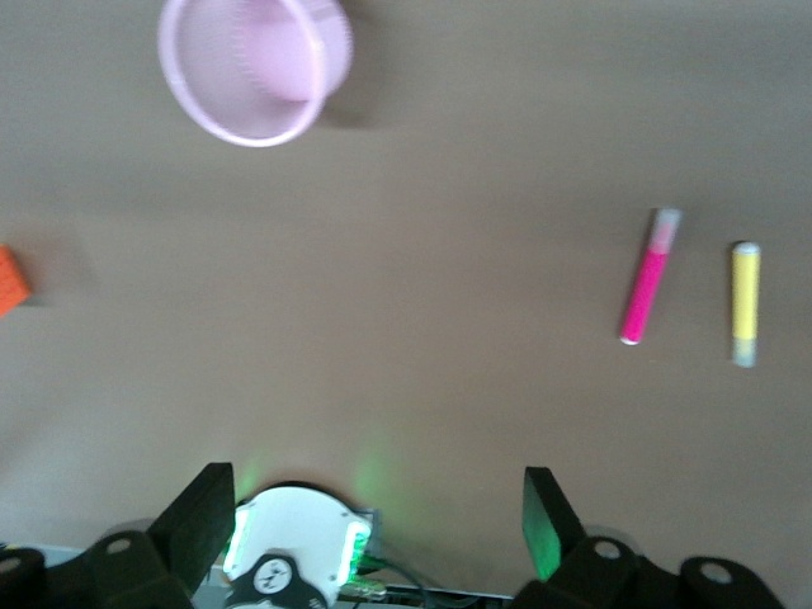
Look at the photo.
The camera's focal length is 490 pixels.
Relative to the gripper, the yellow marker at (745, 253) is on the right.
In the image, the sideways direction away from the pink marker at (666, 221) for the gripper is left.
